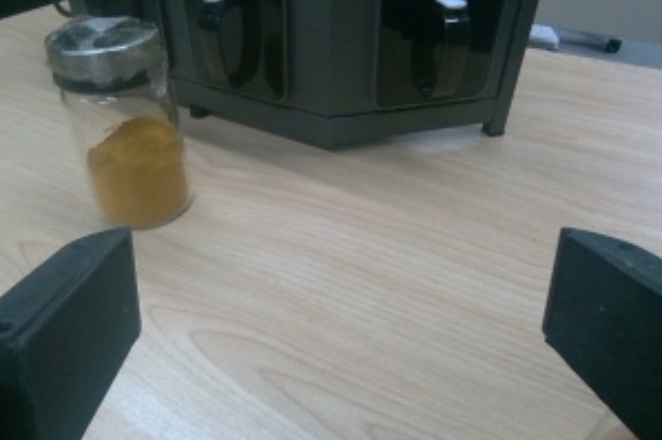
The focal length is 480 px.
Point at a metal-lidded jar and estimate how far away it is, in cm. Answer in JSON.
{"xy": [107, 60], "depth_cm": 22.5}
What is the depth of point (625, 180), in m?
0.322
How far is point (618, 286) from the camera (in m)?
0.079
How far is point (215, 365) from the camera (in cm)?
21.4
